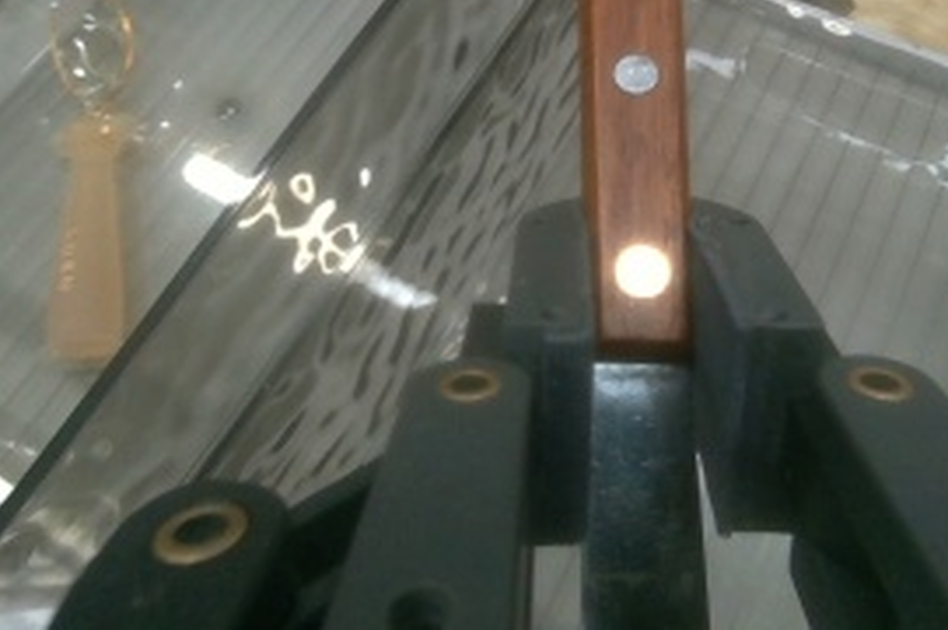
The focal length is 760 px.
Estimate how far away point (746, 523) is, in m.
0.075
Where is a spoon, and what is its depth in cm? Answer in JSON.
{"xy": [89, 19], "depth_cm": 26.3}
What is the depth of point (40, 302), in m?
0.225
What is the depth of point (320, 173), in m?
0.174
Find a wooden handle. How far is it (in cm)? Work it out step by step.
Pixel: (85, 313)
Edges: (86, 362), (90, 117)
Apparent size = sqrt((90 - 86)^2 + (362 - 117)^2) = 245 px
Actual size: about 7.7 cm
Distance = focal length * actual size / apparent size = 760 * 7.7 / 245 = 23.9 cm
